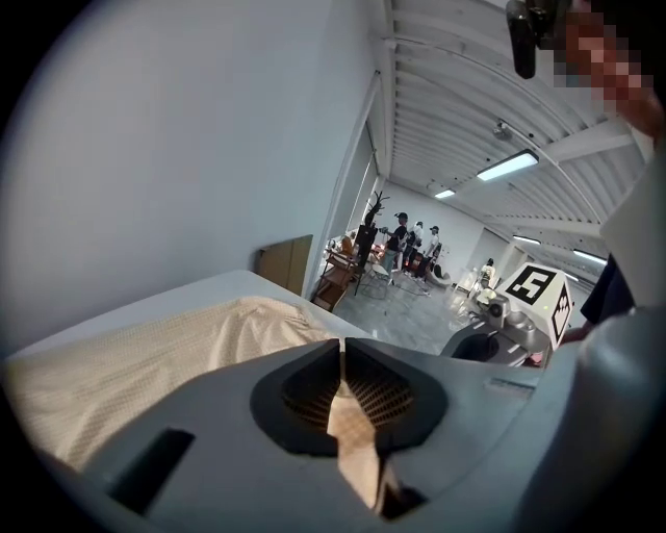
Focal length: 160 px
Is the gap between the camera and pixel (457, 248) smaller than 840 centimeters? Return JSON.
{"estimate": true}

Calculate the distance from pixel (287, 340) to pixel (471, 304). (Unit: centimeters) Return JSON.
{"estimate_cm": 528.3}

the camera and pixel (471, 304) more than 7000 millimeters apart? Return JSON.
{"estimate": false}

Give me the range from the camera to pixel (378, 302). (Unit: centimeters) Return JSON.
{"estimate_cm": 259.1}

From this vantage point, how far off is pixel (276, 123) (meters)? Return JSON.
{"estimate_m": 0.467}

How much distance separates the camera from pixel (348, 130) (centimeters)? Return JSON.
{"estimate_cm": 105.5}

